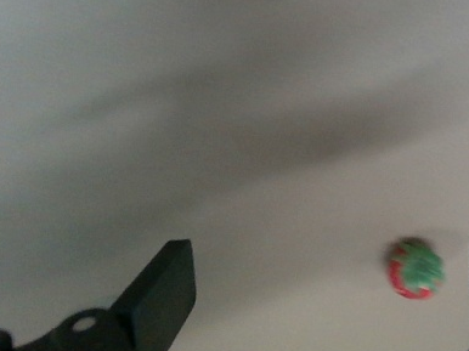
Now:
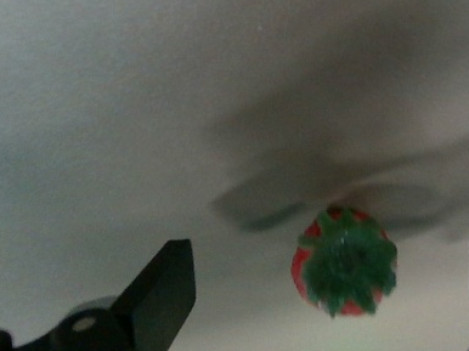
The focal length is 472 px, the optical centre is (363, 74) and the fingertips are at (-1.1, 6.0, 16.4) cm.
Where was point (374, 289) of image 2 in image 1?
[436, 282]
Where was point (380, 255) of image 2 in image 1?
[437, 264]
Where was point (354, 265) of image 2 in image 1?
[427, 269]
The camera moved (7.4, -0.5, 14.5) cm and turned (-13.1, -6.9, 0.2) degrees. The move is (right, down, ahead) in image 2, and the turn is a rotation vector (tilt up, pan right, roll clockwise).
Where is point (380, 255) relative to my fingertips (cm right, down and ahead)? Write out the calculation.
Match in image 1: (437, 264)
Lens distortion: small
With the camera's turn undone = (437, 264) rotated by (13.1, 6.9, -0.2) degrees = (491, 150)
Parallax in x = 491 - 380 = 111 px
Pixels from centre = 491 - 363 = 128 px
Depth = (focal length * move right - pixels from centre * move ahead) / parallax = (472 * 7.4 - 128 * 14.5) / 111 = (3492.8 - 1856) / 111 = 1636.8 / 111 = 14.7 cm
Right of the camera = (x - centre x) * depth / focal length = (380 - 363) * 14.7 / 472 = 0.5 cm
Down from the camera = (y - centre y) * depth / focal length = (255 - 74) * 14.7 / 472 = 5.6 cm
From the fingertips = (right, down, depth) - fingertips = (0.5, 5.6, 14.7) - (-1.1, 6.0, 16.4) = (1.6, -0.4, -1.7) cm
Between the fingers? yes
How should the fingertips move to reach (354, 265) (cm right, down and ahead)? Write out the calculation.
Match in image 1: (427, 269)
Lens distortion: small
With the camera's turn undone = (427, 269) rotated by (13.1, 6.9, -0.2) degrees = (481, 154)
Parallax in x = 481 - 354 = 127 px
Pixels from centre = 481 - 363 = 118 px
Depth = (focal length * move right - pixels from centre * move ahead) / parallax = (472 * 7.4 - 118 * 14.5) / 127 = (3492.8 - 1711) / 127 = 1781.8 / 127 = 14.0 cm
Right of the camera = (x - centre x) * depth / focal length = (354 - 363) * 14.0 / 472 = -0.3 cm
Down from the camera = (y - centre y) * depth / focal length = (265 - 74) * 14.0 / 472 = 5.7 cm
From the fingertips = (right, down, depth) - fingertips = (-0.3, 5.7, 14.0) - (-1.1, 6.0, 16.4) = (0.8, -0.3, -2.4) cm
Between the fingers? yes
